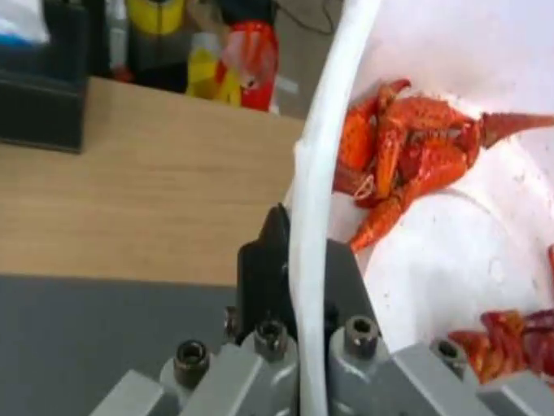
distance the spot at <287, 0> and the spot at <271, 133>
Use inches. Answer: 65.4
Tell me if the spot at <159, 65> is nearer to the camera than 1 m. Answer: Yes.
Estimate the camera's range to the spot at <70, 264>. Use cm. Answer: 46.2
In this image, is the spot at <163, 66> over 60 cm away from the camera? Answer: Yes.
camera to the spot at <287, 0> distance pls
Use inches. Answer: 85.6
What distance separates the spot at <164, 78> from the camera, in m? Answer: 0.854
